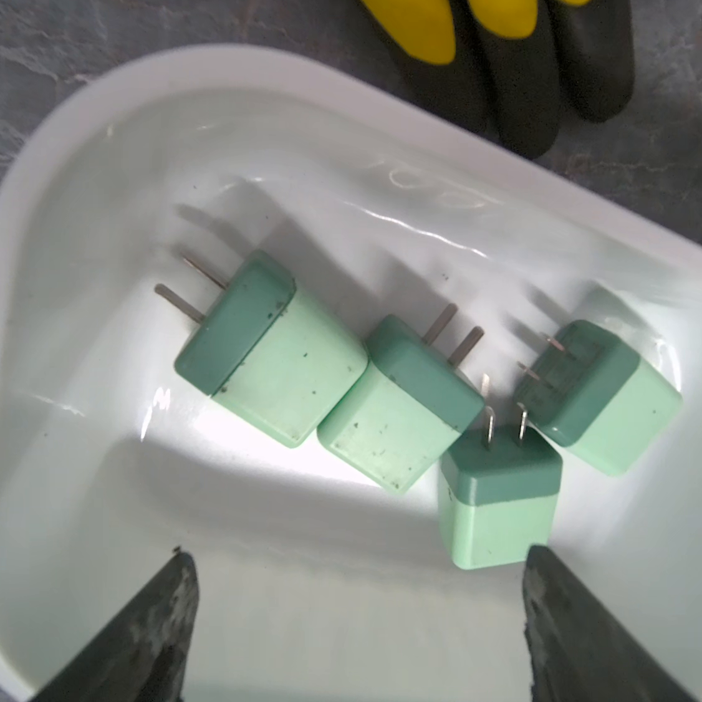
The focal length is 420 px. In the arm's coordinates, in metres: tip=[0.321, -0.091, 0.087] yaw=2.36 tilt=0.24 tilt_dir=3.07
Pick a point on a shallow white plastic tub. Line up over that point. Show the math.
Shallow white plastic tub: at (350, 616)
Spot straight below the gripper: (317, 430)
Gap right in the picture ≈ 0.009 m
Gap up in the picture ≈ -0.066 m
Picture right, in the arm's axes = (cos(yaw), sin(yaw)) = (cos(2.36), sin(2.36)) = (-0.710, 0.704)
Picture up, in the arm's axes = (-sin(yaw), cos(yaw)) = (-0.704, -0.710)
Move = gap right * picture right + gap up * picture up = 0.009 * (-0.710, 0.704) + (-0.066) * (-0.704, -0.710) = (0.040, 0.053) m
Target = tip + move = (0.321, -0.091) + (0.040, 0.053) = (0.361, -0.038) m
Distance to move = sqrt(0.040^2 + 0.053^2) = 0.066 m
Lined up already (within 0.02 m)? 0.066 >= 0.02, so no
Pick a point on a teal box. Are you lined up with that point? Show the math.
Teal box: at (500, 478)
Spot straight below the gripper: (317, 430)
Gap right in the picture ≈ 0.062 m
Gap up in the picture ≈ -0.009 m
Picture right, in the arm's axes = (cos(yaw), sin(yaw)) = (cos(2.36), sin(2.36)) = (-0.710, 0.704)
Picture up, in the arm's axes = (-sin(yaw), cos(yaw)) = (-0.704, -0.710)
Move = gap right * picture right + gap up * picture up = 0.062 * (-0.710, 0.704) + (-0.009) * (-0.704, -0.710) = (-0.038, 0.050) m
Target = tip + move = (0.321, -0.091) + (-0.038, 0.050) = (0.283, -0.041) m
Distance to move = sqrt((-0.038)^2 + 0.050^2) = 0.063 m
Lined up (within 0.02 m)? 0.063 >= 0.02, so no
